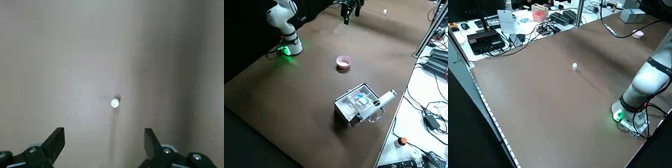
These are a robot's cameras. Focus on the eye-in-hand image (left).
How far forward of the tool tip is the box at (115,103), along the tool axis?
417 millimetres
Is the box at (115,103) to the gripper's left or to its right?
right
